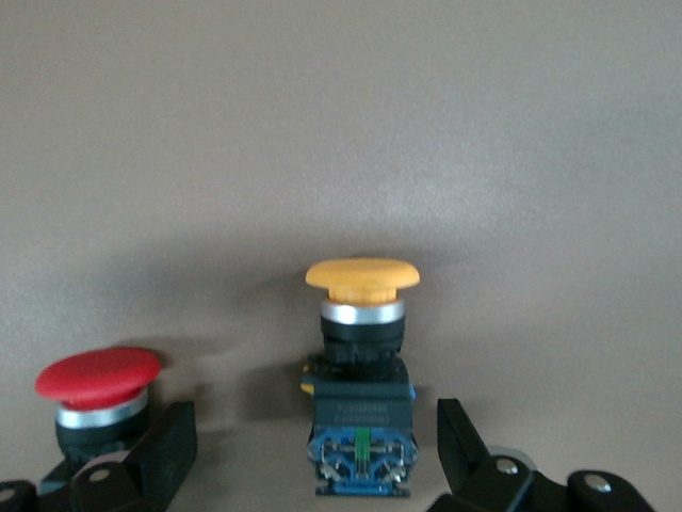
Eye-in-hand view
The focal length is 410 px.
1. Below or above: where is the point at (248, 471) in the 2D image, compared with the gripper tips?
In the 2D image, the point at (248, 471) is below the gripper tips.
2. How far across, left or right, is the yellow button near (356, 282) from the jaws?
For the yellow button near (356, 282): 1.5 cm to the right.
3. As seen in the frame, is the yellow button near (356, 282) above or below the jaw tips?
The yellow button near (356, 282) appears above the jaw tips in the frame.
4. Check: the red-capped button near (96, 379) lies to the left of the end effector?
yes
